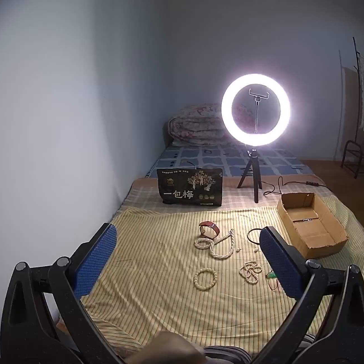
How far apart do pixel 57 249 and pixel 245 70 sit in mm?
2009

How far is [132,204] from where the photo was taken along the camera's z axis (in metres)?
0.688

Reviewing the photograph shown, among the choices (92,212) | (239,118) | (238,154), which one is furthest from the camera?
(238,154)

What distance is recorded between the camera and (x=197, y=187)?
626mm

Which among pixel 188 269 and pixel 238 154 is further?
pixel 238 154

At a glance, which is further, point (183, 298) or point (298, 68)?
point (298, 68)

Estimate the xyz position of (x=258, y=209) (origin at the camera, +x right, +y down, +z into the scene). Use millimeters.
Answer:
(278, 103, 578)

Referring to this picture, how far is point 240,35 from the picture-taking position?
1249 millimetres

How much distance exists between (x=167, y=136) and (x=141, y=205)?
94.2 cm

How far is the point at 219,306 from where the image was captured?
0.303m

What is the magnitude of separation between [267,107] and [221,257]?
20.27 inches

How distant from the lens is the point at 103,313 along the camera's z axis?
0.923ft

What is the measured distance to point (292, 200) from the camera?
0.544 metres

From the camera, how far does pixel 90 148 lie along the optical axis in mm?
499

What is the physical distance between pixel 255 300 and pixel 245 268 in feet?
0.310

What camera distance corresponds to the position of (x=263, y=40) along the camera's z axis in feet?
4.038

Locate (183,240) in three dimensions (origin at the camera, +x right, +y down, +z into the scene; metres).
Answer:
(0.005, 0.175, 0.496)
